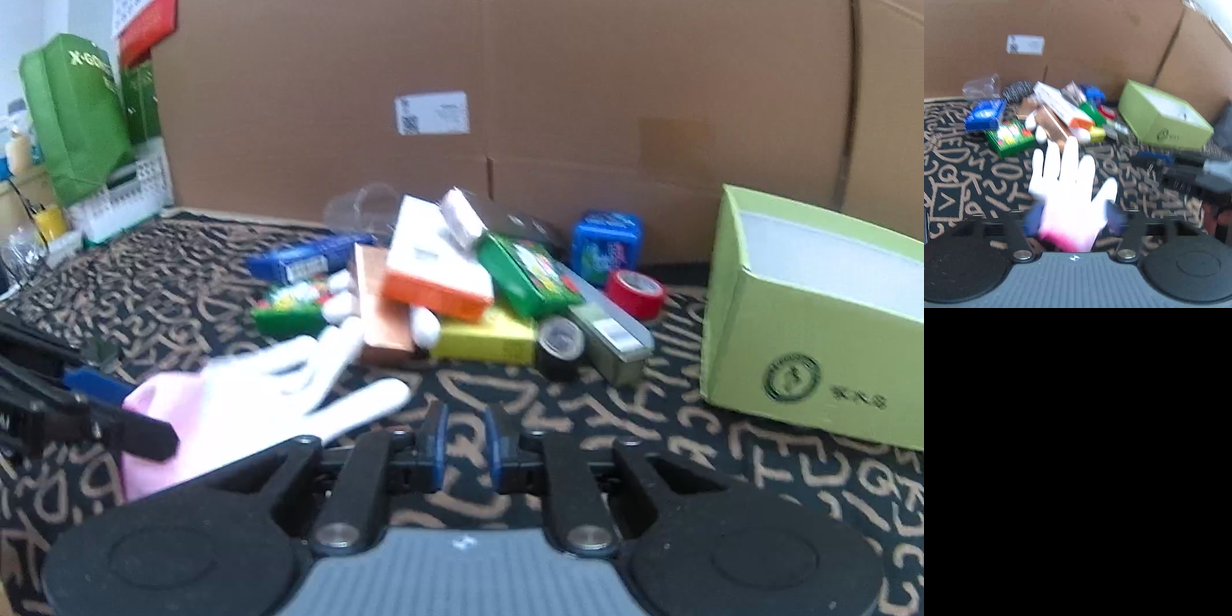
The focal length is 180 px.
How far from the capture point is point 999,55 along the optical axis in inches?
12.90

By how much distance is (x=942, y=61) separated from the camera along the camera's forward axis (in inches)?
11.08

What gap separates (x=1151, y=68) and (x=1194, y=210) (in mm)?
394

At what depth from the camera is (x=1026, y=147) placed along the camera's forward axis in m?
0.264

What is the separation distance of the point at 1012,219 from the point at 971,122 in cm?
21.6

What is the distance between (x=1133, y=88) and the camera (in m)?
0.415

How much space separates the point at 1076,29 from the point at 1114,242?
1.370 feet

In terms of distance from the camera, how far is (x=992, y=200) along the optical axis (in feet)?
0.608

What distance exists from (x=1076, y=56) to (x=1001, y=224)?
40.4cm

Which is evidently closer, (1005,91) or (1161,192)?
(1161,192)

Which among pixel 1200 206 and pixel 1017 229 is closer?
pixel 1017 229

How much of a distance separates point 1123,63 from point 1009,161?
376mm

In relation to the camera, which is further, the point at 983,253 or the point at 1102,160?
the point at 1102,160

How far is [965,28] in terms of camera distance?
253 mm

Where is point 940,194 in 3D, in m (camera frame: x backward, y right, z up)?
(-0.162, -0.169, -0.049)

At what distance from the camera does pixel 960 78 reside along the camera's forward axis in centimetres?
32.7

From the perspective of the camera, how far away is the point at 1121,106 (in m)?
0.474

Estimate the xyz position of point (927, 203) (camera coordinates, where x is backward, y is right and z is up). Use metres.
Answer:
(-0.145, -0.180, -0.058)

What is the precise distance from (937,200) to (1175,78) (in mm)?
649

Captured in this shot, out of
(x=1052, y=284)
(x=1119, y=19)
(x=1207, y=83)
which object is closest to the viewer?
(x=1052, y=284)

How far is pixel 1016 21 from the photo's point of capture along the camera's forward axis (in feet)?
0.931

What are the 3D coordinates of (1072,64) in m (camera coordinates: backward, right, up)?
(-0.391, -0.012, 0.218)

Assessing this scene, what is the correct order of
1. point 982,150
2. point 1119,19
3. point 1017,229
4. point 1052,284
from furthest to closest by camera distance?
point 1119,19 > point 982,150 > point 1017,229 > point 1052,284
